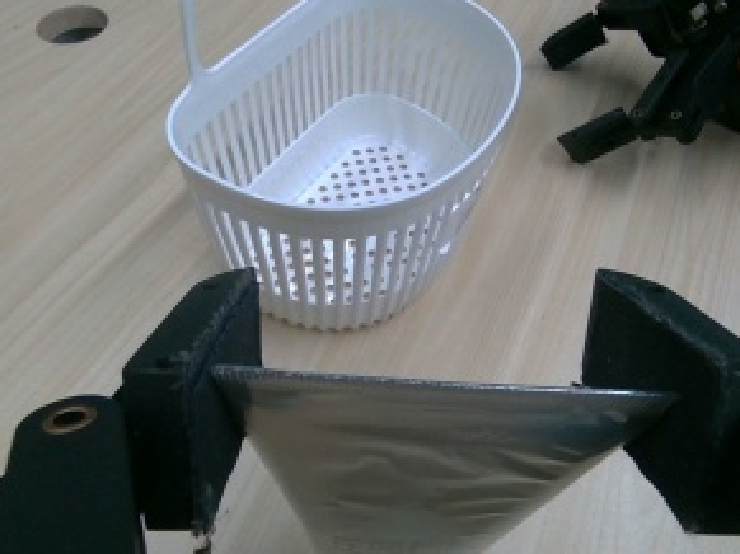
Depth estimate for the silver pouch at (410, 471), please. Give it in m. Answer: 0.075m from the camera.
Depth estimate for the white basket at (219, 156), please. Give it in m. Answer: 0.245m from the camera.
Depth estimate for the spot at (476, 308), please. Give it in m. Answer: 0.283m from the camera.
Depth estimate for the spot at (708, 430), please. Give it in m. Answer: 0.067m from the camera.
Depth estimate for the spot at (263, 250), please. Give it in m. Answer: 0.215m from the camera.
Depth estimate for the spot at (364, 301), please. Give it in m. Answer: 0.247m from the camera.
